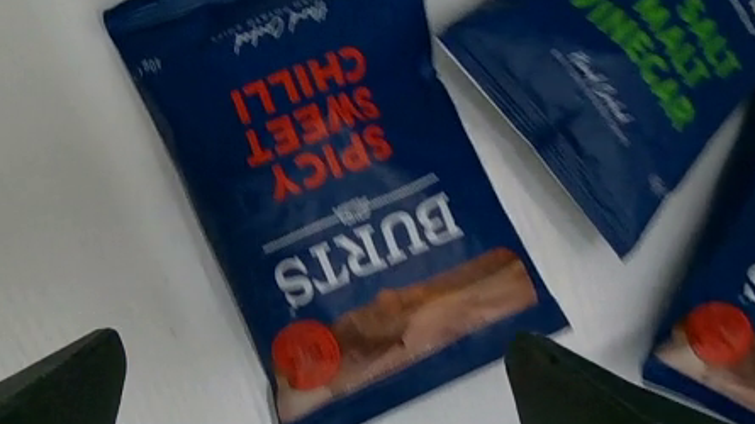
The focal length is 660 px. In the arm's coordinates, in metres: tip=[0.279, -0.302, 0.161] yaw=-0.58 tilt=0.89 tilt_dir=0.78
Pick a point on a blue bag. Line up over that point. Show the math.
Blue bag: at (618, 51)
Spot straight below the gripper: (244, 310)
Gap right in the image: about 0.165 m
Gap up in the image: about 0.117 m
Image right, in the arm's axes = (cos(yaw), sin(yaw)) = (cos(-0.58), sin(-0.58)) = (0.836, -0.548)
Image up, in the arm's axes = (-sin(yaw), cos(yaw)) = (0.548, 0.836)
Move = gap right * image right + gap up * image up = 0.165 * (0.836, -0.548) + 0.117 * (0.548, 0.836) = (0.202, 0.007) m
New position = tip + move = (0.279, -0.302) + (0.202, 0.007) = (0.481, -0.295) m
Distance to move = sqrt(0.202^2 + 0.007^2) = 0.202 m
Lined up already (within 0.02 m)? 0.202 >= 0.02, so no
